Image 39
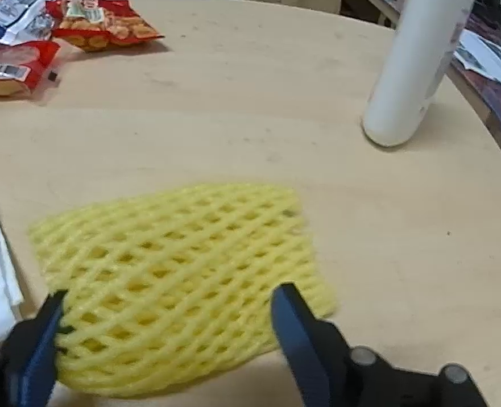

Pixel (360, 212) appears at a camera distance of 17.5 centimeters.
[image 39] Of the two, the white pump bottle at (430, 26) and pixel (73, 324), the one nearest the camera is pixel (73, 324).
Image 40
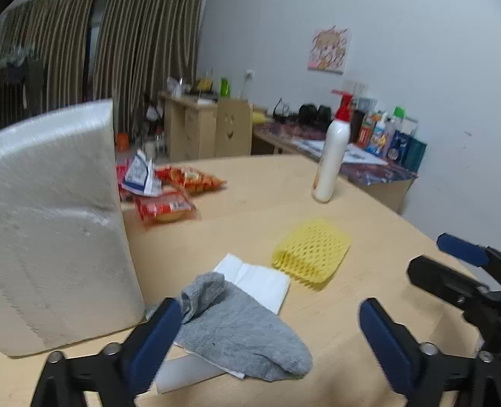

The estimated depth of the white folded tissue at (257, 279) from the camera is 21.1 centimeters.
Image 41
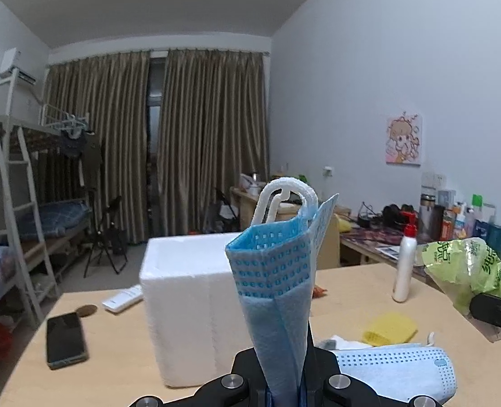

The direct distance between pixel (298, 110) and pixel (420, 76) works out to 171.0 centimeters.
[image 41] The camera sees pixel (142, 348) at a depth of 37.2 centimeters.
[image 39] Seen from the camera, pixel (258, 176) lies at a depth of 17.7 centimeters.
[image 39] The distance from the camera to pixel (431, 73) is 16.8 centimeters.
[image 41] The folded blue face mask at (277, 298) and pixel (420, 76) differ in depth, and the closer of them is the folded blue face mask at (277, 298).
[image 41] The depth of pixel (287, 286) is 5.8 centimeters.
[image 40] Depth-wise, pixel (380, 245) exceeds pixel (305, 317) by 11.7 centimeters.
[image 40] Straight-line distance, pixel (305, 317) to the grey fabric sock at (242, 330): 7.1 centimeters.
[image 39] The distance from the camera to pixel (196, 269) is 11.1 centimeters.
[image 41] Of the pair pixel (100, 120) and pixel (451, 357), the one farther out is pixel (100, 120).
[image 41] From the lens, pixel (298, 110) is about 287.4 centimeters away.
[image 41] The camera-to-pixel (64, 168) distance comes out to 315.1 centimeters.
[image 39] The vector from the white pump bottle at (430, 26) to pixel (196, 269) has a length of 16.5 centimeters.
